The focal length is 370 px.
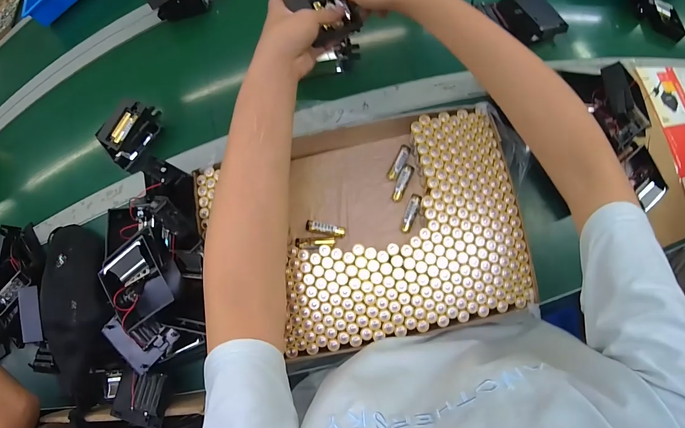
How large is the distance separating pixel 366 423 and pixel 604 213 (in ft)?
0.83

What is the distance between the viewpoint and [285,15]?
376 mm

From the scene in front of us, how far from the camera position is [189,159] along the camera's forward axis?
1.665 ft

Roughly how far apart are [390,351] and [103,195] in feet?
1.65

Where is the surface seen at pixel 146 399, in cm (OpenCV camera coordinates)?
(-25.0, 22.8, 38.0)

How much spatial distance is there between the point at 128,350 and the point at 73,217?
279mm

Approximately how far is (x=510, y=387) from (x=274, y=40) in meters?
0.39

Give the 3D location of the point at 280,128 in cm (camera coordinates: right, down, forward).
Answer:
(-6.1, -8.6, 36.3)

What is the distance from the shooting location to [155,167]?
1.405 ft

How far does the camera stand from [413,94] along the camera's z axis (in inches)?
19.80

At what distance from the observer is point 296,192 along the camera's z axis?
18.72 inches

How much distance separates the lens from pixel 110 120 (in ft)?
1.63

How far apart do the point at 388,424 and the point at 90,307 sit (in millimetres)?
422

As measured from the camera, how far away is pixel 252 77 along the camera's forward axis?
35.7 cm

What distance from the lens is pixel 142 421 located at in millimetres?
369

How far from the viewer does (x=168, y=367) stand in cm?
41.9

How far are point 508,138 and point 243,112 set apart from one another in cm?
31.9

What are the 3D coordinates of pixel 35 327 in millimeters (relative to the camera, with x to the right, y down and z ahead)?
(-462, 152, 397)
